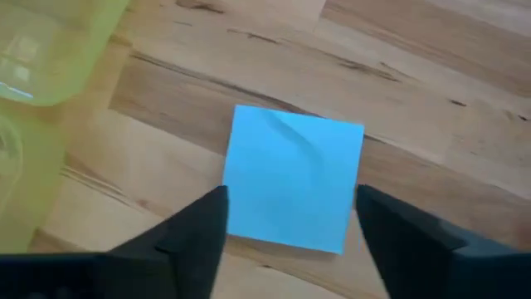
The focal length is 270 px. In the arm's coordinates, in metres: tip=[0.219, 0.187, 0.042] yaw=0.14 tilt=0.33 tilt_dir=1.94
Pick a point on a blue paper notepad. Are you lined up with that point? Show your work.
Blue paper notepad: pixel (292, 162)
Where the gripper would land: (296, 178)
Offset right in the image ≈ -0.003 m
Offset up in the image ≈ 0.009 m
Image right, in the arm's axes = (cos(yaw), sin(yaw)) = (cos(0.14), sin(0.14)) = (0.990, 0.140)
Image up, in the arm's axes = (-sin(yaw), cos(yaw)) = (-0.140, 0.990)
Move = offset right × image right + offset up × image up = -0.003 × (0.990, 0.140) + 0.009 × (-0.140, 0.990) = (-0.004, 0.008) m
Goal = tip + move = (0.219, 0.187) + (-0.004, 0.008) = (0.215, 0.195) m
Distance to move = √((-0.004)² + 0.008²) = 0.009 m
Lined up (within 0.02 m)? 0.009 < 0.02, so yes
